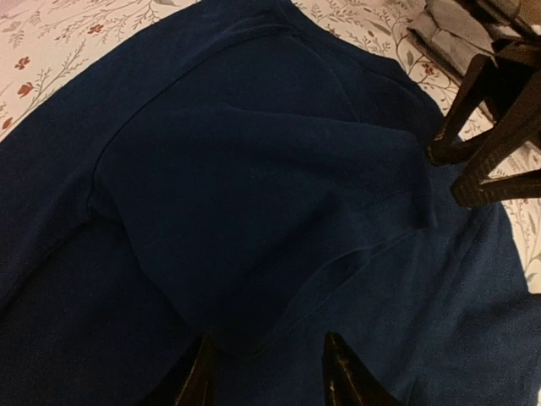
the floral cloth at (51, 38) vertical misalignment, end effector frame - 14.1 cm up
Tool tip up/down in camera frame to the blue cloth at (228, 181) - up
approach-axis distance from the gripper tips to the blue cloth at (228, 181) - 7.9 cm
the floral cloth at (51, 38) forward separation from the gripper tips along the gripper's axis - 16.5 cm
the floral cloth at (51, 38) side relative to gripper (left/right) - left
